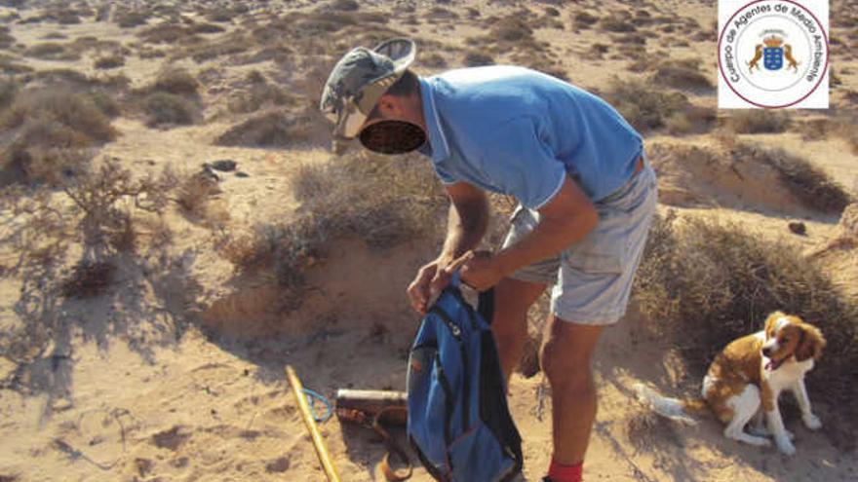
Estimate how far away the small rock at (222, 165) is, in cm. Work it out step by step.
Endpoints: (210, 165), (237, 165)
True size: about 27.0 cm
Size in pixels = 237 - 210 = 27 px
Focal length: about 660 px
Depth = focal length * true size / size in pixels = 660 * 27.0 / 27 = 660.0 cm
